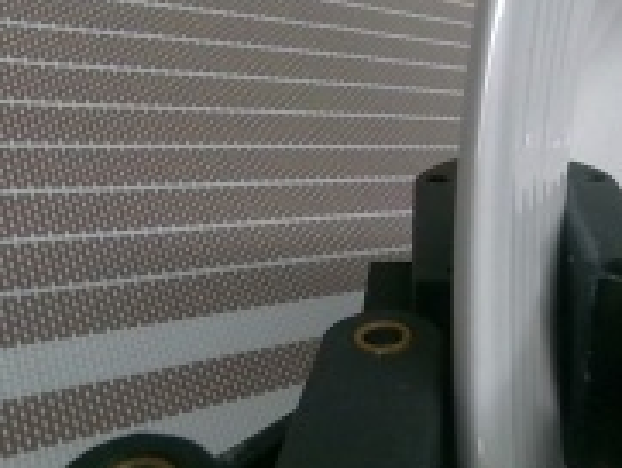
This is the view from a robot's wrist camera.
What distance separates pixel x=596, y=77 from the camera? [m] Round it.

0.18

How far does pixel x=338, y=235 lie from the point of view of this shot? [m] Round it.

0.23

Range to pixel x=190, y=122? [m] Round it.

0.22

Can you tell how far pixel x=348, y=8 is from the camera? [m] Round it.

0.29

